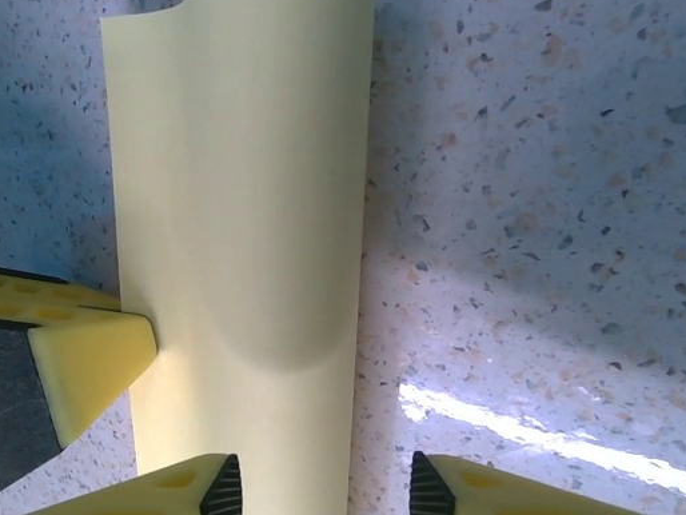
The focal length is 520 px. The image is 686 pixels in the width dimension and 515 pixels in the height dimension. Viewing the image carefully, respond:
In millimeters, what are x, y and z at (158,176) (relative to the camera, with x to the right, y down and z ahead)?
(-52, -23, 146)

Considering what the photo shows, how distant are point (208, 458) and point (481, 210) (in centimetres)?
7.7

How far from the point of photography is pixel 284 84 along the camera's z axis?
0.11m

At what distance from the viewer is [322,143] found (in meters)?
0.11

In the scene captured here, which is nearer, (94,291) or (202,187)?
(202,187)

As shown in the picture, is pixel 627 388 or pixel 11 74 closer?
pixel 627 388

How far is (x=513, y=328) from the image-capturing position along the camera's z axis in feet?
0.40

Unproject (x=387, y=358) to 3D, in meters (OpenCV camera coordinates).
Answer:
(0.012, 0.026, 0.136)

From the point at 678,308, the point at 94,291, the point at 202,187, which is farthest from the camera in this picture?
the point at 94,291

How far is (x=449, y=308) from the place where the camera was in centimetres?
12.6

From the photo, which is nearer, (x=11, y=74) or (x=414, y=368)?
(x=414, y=368)

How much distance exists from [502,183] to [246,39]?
0.202ft

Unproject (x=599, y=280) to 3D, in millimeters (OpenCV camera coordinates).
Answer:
(53, 5, 110)

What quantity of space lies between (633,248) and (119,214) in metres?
0.14

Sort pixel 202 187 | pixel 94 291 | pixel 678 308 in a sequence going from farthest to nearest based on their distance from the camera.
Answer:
pixel 94 291
pixel 202 187
pixel 678 308

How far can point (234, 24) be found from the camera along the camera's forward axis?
109mm

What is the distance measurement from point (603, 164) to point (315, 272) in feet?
0.21

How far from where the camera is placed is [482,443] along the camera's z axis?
5.10 inches

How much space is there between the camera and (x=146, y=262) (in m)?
0.16

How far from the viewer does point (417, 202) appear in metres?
0.12

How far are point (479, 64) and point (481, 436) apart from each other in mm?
87

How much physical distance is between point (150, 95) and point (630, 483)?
15.3 centimetres

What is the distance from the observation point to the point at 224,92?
0.375 feet
